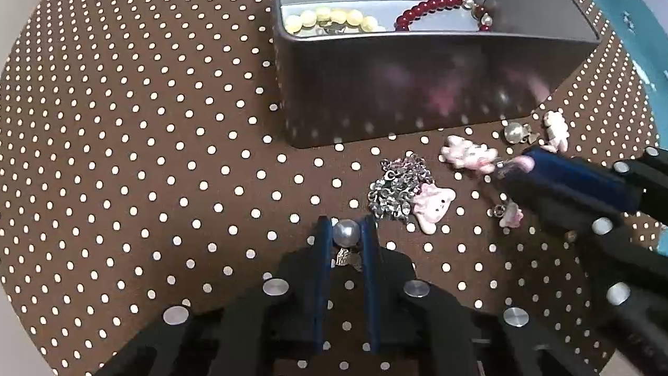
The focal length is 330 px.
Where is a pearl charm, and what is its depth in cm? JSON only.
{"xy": [346, 233], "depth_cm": 12.4}
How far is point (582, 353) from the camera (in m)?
0.113
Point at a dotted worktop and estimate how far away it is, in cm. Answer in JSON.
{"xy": [137, 118], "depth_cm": 14.1}
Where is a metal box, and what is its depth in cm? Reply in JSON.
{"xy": [399, 102], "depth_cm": 12.8}
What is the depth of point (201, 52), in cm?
16.3
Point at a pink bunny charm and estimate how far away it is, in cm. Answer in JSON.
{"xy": [433, 205], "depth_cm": 13.6}
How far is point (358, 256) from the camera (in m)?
0.129
